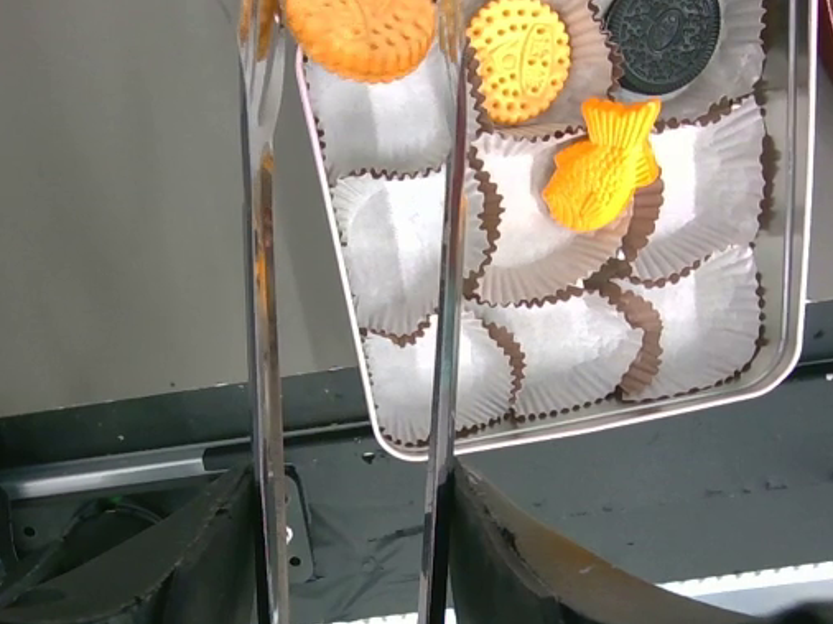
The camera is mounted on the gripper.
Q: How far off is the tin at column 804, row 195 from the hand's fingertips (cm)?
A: About 22.1 centimeters.
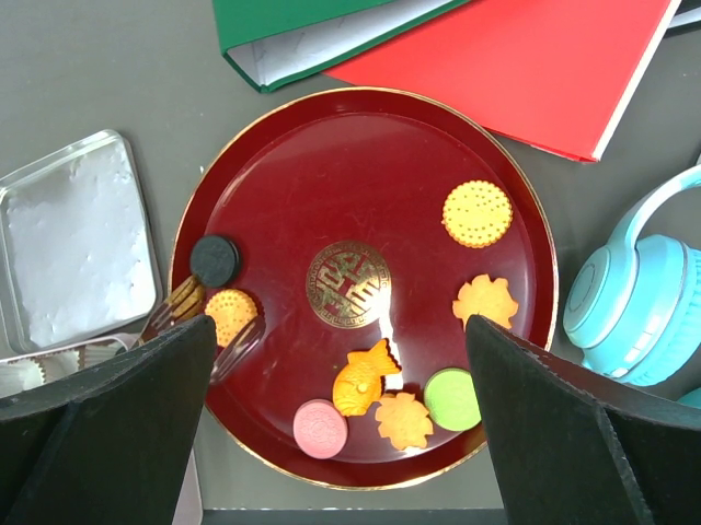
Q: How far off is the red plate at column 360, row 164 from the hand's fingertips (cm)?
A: About 22.0 centimeters.
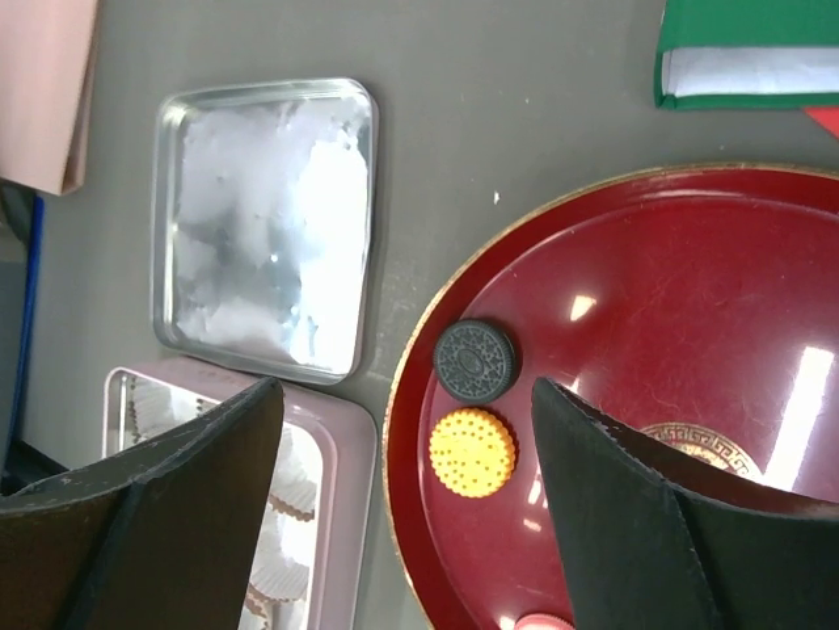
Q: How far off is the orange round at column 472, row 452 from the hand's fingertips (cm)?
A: About 14.0 centimeters.
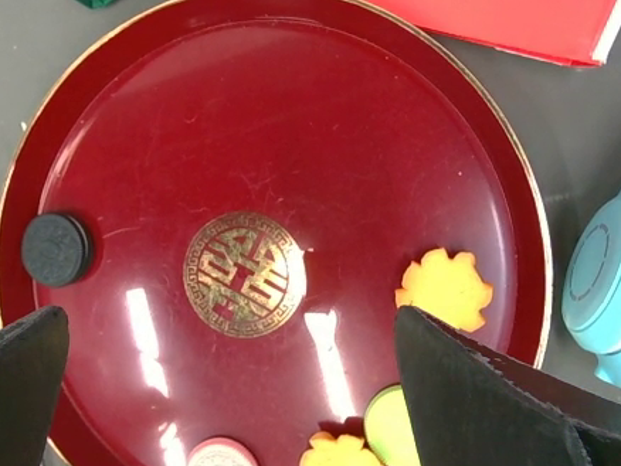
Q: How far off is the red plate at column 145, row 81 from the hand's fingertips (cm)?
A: About 21.5 centimeters.
